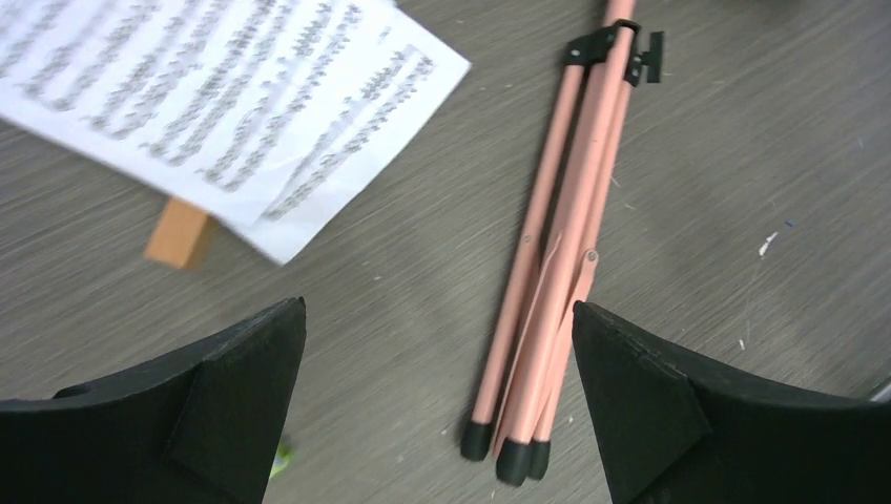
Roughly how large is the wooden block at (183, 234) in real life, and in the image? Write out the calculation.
Physical size ≈ 4.0 cm
Opposite edges: (169, 265), (197, 206)
Apparent size = sqrt((197 - 169)^2 + (265 - 206)^2) = 65 px
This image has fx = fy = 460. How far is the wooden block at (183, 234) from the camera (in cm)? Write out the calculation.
Distance from the camera = focal length * physical size / apparent size = 460 * 4.0 / 65 = 28.3 cm
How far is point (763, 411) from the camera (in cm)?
6.1
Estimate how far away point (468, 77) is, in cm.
35.3
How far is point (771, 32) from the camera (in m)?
0.41
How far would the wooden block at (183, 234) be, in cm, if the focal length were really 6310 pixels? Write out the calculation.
Distance from the camera = focal length * physical size / apparent size = 6310 * 4.0 / 65 = 388.3 cm
